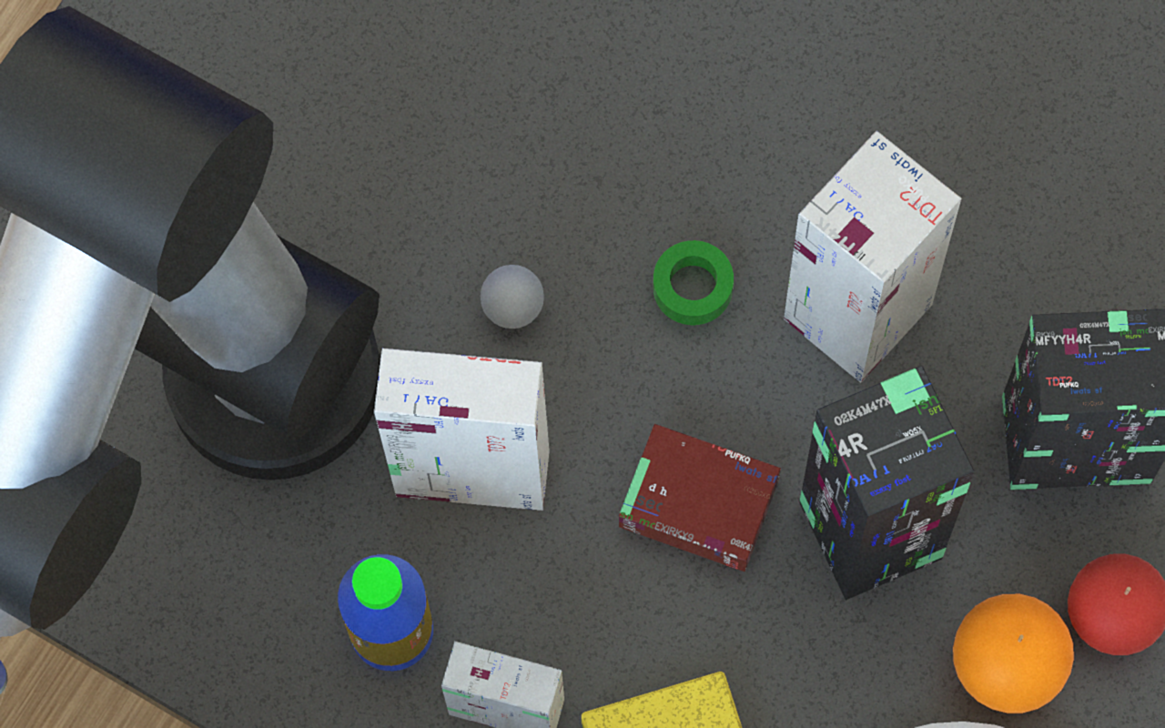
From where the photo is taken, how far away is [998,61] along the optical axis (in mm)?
2158

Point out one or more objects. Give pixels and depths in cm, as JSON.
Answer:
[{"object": "box", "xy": [1087, 400], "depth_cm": 190.4}]

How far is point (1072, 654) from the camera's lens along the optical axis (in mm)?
1977

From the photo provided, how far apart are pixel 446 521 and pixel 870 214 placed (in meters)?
0.364

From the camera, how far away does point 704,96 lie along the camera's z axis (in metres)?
2.153

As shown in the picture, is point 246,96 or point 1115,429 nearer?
point 1115,429

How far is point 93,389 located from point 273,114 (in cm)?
53.5

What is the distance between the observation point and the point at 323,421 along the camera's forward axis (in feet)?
6.708

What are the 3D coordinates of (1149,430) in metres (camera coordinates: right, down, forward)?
(0.356, 0.042, 1.945)

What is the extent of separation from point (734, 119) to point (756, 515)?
0.294 meters

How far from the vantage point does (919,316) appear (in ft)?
6.859

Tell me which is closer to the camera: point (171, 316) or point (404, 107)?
point (171, 316)

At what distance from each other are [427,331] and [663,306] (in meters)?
0.161

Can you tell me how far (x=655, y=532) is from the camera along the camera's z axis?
2.033m

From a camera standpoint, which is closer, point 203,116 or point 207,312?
point 203,116

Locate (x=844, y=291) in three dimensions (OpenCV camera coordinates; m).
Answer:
(0.166, -0.046, 1.964)

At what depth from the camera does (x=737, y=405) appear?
2.081 meters

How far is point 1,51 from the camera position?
10.439ft
